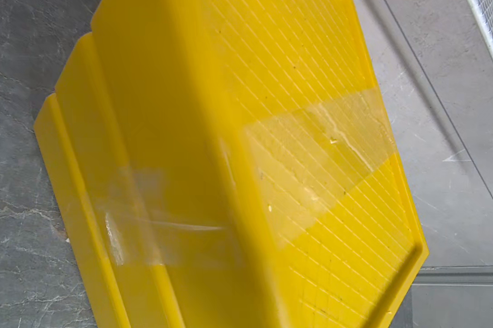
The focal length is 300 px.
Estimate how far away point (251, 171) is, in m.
0.125
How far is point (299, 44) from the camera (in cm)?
16.9
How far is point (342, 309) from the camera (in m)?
0.150
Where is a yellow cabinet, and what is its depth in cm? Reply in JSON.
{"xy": [192, 146], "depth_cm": 13.1}
